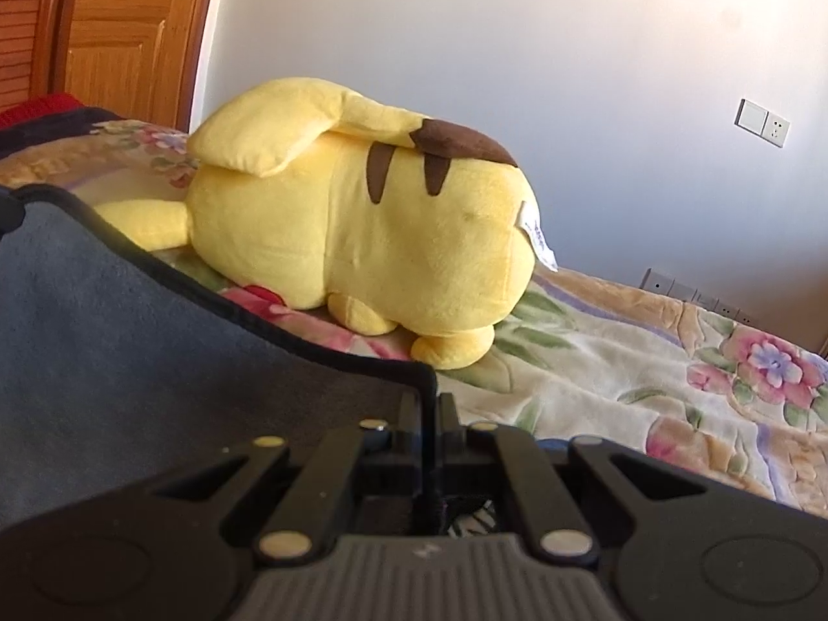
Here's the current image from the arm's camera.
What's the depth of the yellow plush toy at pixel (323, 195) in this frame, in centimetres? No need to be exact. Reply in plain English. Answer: The distance between the lens and the yellow plush toy at pixel (323, 195) is 45 cm.
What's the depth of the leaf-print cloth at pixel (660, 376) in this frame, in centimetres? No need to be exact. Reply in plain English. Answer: The distance between the lens and the leaf-print cloth at pixel (660, 376) is 53 cm.
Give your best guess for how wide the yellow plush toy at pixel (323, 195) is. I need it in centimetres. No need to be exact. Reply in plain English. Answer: In reality, the yellow plush toy at pixel (323, 195) is 22 cm wide.
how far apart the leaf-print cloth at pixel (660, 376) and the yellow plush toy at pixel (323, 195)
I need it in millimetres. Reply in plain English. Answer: The estimated distance from the yellow plush toy at pixel (323, 195) to the leaf-print cloth at pixel (660, 376) is 440 mm.
